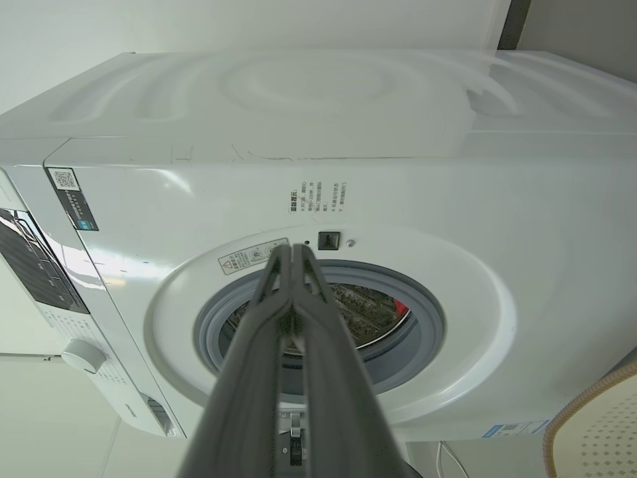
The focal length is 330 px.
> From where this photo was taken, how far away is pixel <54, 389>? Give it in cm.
The depth is 110.8 centimeters.
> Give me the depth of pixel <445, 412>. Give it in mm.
Estimated at 581 millimeters.
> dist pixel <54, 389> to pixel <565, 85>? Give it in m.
Around 1.657 meters.
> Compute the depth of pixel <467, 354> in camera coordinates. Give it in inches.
It's roughly 19.7 inches from the lens.
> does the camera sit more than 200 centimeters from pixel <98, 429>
No.
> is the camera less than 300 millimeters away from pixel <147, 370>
No.
